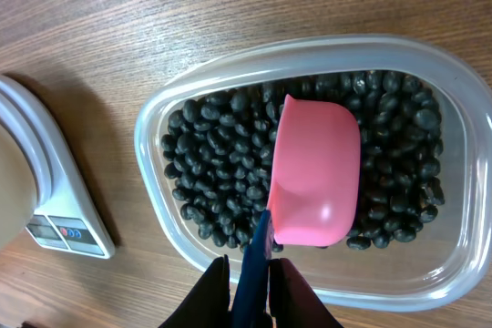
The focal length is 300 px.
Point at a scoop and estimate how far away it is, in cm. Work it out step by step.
Pixel: (315, 164)
Edges: (273, 168), (358, 178)
Apparent span = sqrt((358 - 273)**2 + (178 - 168)**2) = 86 px
Actual span ~ 3.9 cm
Depth = focal length * actual span / apparent span = 300 * 3.9 / 86 = 13.6 cm
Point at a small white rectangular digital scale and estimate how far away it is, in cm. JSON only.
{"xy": [65, 228], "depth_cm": 34.3}
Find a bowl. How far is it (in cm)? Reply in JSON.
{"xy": [423, 287], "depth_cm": 12.4}
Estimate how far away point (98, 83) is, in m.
0.254
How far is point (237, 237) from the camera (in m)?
0.173
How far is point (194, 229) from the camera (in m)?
0.181
